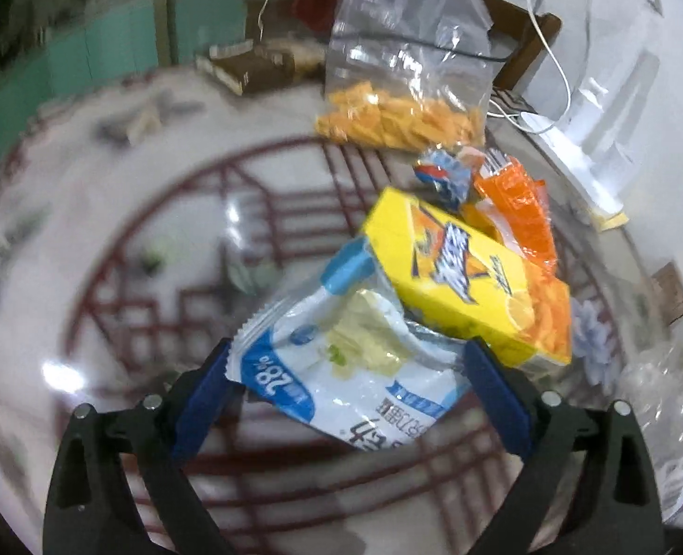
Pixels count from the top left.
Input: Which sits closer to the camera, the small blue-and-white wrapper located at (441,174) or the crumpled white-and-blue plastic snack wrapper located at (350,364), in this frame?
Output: the crumpled white-and-blue plastic snack wrapper
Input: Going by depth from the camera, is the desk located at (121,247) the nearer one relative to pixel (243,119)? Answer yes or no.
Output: yes
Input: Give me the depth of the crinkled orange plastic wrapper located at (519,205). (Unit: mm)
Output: 140 millimetres
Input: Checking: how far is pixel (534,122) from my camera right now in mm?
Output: 312 millimetres
